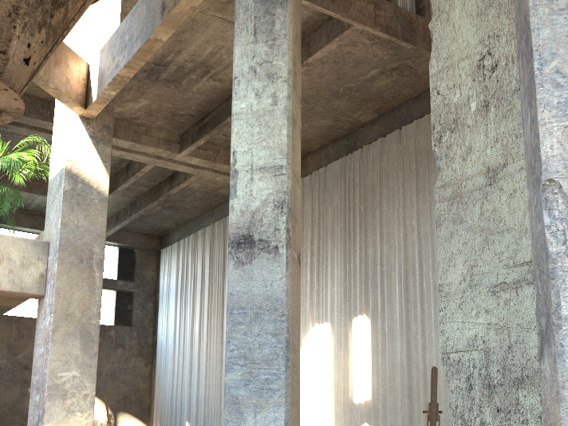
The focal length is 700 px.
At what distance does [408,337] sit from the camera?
15.1m

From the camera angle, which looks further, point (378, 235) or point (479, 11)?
point (378, 235)

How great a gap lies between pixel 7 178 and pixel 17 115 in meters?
17.9

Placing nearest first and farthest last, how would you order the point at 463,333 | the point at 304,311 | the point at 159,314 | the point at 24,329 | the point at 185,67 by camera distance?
the point at 463,333
the point at 185,67
the point at 304,311
the point at 24,329
the point at 159,314

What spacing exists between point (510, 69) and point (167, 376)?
23.3 metres

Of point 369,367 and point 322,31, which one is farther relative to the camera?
point 369,367

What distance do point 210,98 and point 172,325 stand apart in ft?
36.5

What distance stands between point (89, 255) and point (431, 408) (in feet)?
17.5

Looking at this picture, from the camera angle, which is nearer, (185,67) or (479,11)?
(479,11)

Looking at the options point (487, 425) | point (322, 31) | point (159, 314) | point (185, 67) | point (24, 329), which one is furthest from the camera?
point (159, 314)

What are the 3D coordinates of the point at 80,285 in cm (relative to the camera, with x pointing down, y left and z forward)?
(92, 256, 874)

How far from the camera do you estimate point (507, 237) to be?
308cm

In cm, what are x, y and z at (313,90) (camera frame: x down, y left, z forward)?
(-279, -66, 1646)

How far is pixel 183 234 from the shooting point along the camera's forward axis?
2624 cm

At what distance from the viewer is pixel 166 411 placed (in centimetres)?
2445

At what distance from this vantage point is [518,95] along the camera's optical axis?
319cm

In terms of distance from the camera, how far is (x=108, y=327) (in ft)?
85.5

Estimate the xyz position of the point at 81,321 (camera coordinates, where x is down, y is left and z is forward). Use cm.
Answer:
(135, 253, 863)

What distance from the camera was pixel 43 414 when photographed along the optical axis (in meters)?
8.08

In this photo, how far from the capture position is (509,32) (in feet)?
10.9

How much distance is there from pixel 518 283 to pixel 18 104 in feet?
10.8

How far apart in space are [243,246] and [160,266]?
24.1m

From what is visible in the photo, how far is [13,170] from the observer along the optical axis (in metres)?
10.1
